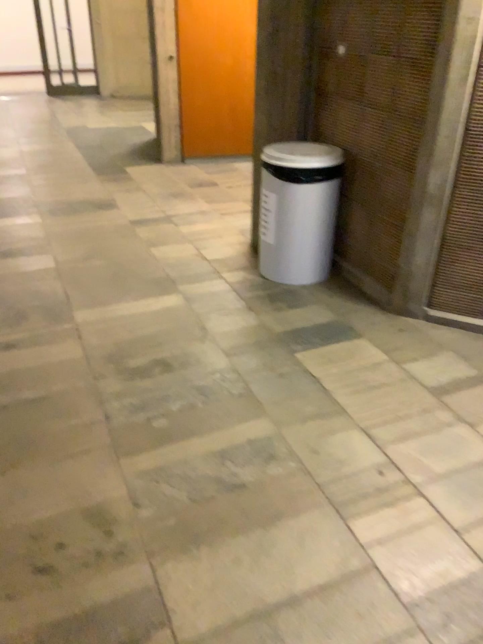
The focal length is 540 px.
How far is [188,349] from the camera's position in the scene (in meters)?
2.57

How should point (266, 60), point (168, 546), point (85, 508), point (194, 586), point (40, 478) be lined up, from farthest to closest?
point (266, 60)
point (40, 478)
point (85, 508)
point (168, 546)
point (194, 586)

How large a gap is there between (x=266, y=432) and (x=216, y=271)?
58.9 inches

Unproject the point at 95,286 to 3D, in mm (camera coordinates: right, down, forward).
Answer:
(-848, -165, 3154)

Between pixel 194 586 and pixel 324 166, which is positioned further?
pixel 324 166

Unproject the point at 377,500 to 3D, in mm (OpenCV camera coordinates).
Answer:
(451, 612, 1776)

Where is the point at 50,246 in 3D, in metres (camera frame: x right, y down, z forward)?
(-1.31, -0.47, 3.70)

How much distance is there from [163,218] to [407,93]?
86.6 inches

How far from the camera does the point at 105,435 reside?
80.7 inches

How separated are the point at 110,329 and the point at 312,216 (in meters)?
1.23

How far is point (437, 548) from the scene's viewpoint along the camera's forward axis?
5.31 feet

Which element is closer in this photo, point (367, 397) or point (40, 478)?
point (40, 478)

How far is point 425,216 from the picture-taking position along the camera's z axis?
258cm

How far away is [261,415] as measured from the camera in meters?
2.16

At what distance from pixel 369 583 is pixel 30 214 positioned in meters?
3.80

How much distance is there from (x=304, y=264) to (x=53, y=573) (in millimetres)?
2054

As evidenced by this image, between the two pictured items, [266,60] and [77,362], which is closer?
[77,362]

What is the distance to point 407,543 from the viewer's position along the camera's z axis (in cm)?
163

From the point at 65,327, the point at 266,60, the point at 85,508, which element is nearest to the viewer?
the point at 85,508

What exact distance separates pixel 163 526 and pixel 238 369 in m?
0.89

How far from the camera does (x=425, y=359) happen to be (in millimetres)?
2510

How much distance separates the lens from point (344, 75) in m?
2.98

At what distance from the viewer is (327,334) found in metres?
2.70
